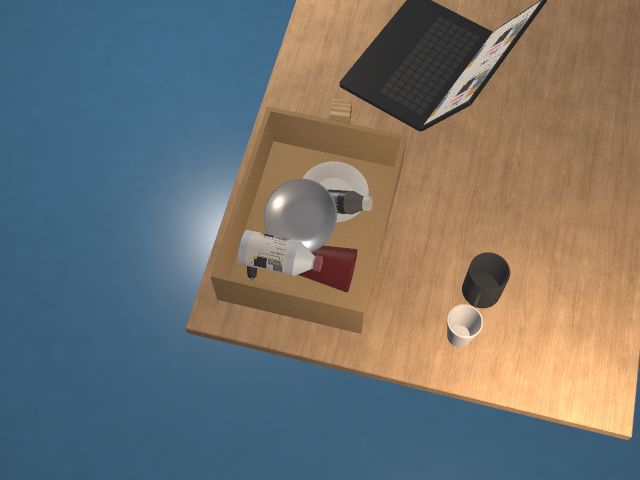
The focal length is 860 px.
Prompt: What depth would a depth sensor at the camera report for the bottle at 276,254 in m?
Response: about 1.62 metres

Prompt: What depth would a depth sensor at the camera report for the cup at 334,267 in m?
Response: about 1.68 metres

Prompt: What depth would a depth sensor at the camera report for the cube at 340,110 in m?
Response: about 1.89 metres

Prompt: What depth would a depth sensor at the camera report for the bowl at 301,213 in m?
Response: about 1.72 metres

